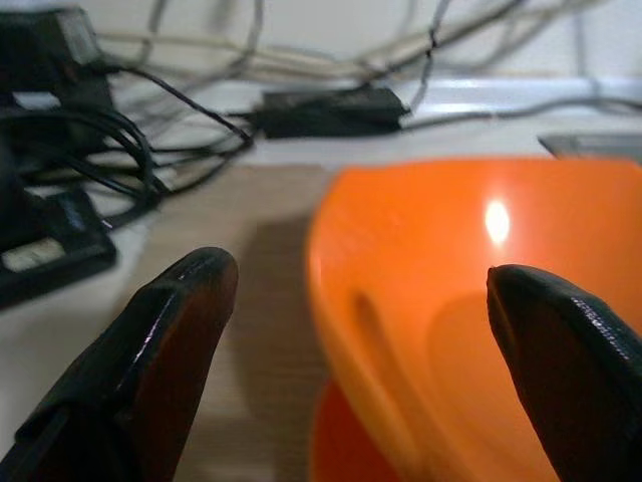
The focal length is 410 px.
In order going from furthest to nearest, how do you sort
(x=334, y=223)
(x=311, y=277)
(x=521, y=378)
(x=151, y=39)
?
(x=151, y=39), (x=334, y=223), (x=311, y=277), (x=521, y=378)

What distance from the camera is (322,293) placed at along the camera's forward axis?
0.131 metres

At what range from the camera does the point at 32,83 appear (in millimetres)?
306

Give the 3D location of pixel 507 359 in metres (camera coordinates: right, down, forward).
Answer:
(0.042, 0.027, 0.093)

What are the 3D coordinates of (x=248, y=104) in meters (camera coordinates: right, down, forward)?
(-0.074, -0.137, 0.408)

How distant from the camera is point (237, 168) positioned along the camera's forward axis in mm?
341

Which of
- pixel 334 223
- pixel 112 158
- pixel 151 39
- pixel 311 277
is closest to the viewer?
pixel 311 277

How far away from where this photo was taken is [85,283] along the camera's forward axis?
0.239m

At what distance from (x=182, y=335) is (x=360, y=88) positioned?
0.380 m

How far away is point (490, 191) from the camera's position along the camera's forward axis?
20.3cm

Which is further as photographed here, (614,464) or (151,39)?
(151,39)

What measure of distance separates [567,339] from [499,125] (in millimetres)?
407

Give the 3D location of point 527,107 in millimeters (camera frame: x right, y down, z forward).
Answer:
(225, -146, 441)

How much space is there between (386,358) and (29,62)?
34.0 cm

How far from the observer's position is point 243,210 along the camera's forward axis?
0.294m

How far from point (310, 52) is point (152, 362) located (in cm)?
39.3

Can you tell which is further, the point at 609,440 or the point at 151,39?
the point at 151,39

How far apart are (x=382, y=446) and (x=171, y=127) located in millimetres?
362

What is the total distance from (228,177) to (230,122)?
8.7 cm

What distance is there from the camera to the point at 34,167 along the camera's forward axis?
27.1cm

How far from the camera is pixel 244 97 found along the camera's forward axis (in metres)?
0.411

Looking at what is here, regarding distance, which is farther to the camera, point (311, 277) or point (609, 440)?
point (311, 277)

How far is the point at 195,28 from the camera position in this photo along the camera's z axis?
15.27 inches
